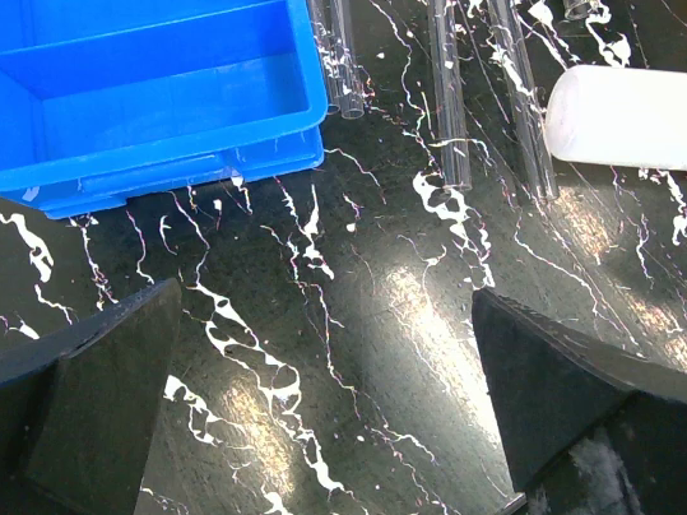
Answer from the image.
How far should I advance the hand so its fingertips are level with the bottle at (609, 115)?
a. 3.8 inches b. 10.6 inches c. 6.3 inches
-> c
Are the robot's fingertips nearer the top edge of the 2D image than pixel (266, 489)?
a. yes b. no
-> a
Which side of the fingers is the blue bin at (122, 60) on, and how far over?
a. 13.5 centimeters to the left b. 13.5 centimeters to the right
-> a
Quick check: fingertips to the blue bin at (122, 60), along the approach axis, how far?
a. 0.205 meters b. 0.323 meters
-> a
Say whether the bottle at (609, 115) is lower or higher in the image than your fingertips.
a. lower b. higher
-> b
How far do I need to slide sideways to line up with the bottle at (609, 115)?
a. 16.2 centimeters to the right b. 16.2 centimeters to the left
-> a
